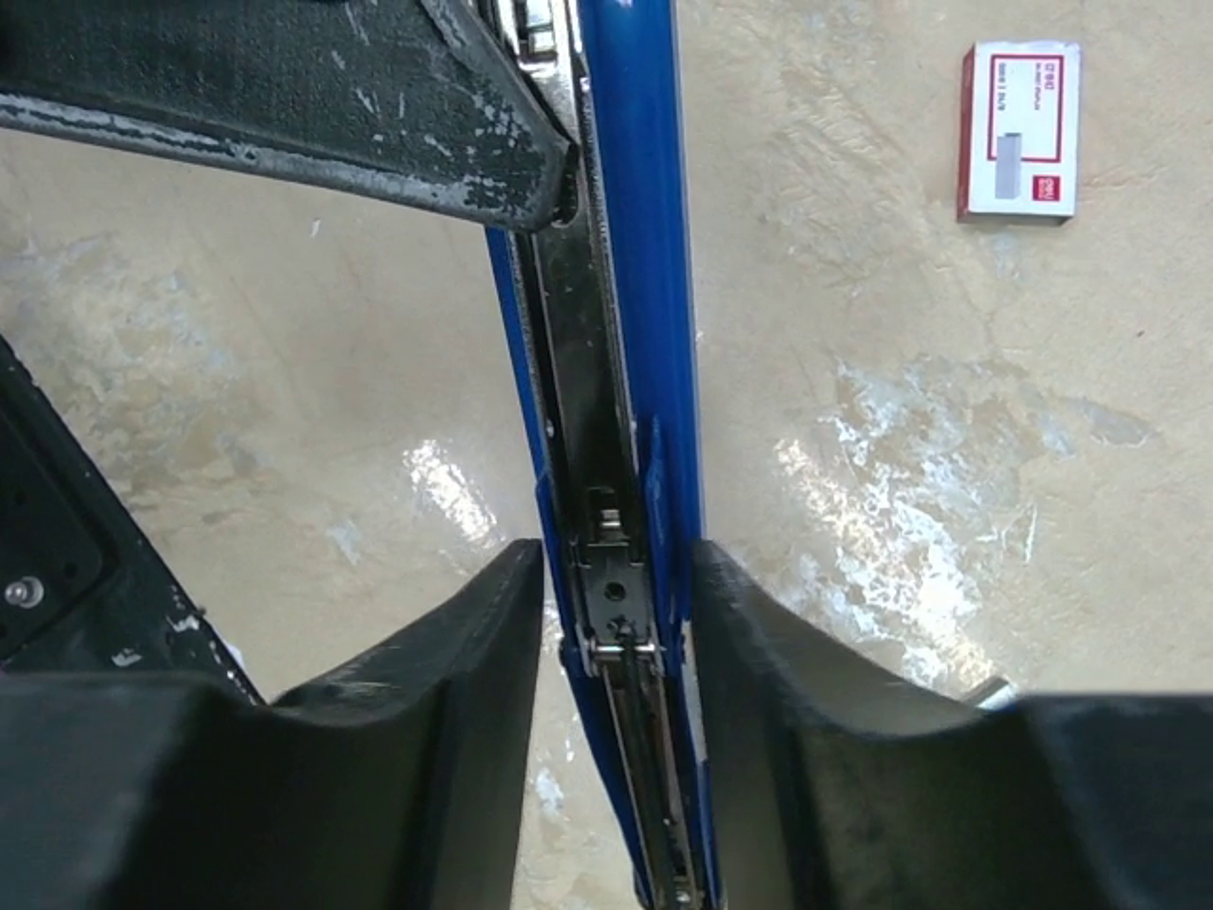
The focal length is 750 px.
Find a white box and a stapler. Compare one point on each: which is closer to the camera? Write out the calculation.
White box: at (1018, 127), depth ≈ 28.0 cm
Stapler: at (645, 285), depth ≈ 12.4 cm
Compare the depths: 12.4 < 28.0
Answer: stapler
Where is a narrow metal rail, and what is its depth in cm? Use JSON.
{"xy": [592, 380], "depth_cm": 12.0}
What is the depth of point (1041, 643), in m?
0.28
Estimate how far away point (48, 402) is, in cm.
33.0
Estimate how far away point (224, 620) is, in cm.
31.3
